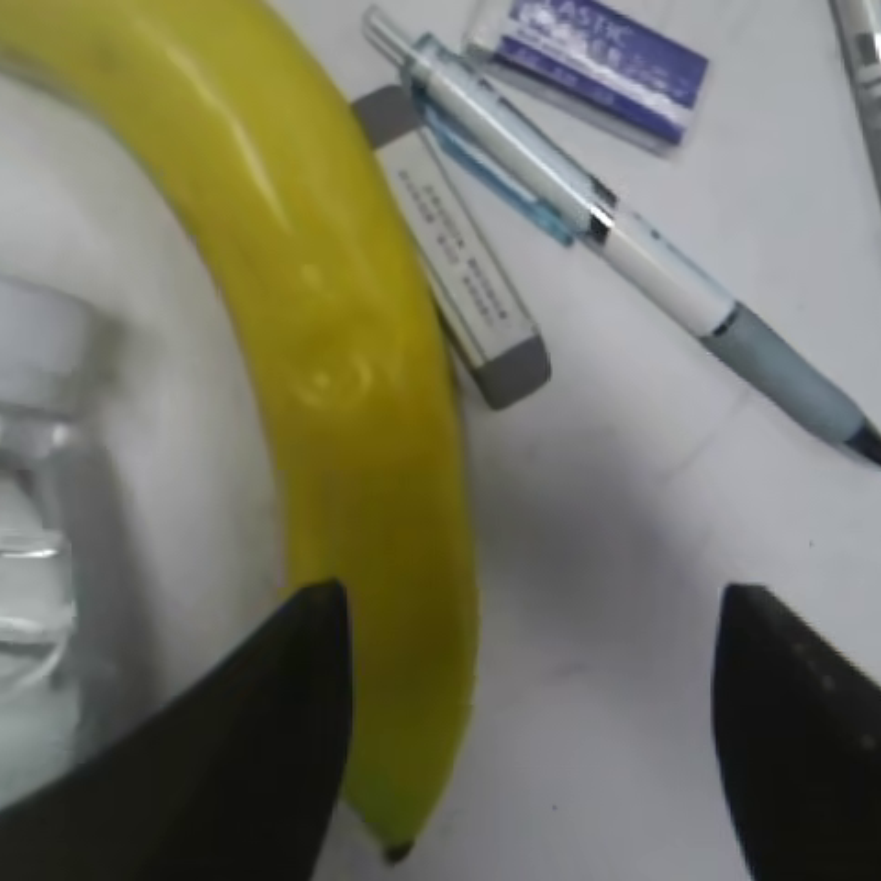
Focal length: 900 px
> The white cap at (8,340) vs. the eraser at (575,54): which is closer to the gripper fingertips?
white cap
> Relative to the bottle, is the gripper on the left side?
Nope
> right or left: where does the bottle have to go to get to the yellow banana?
right
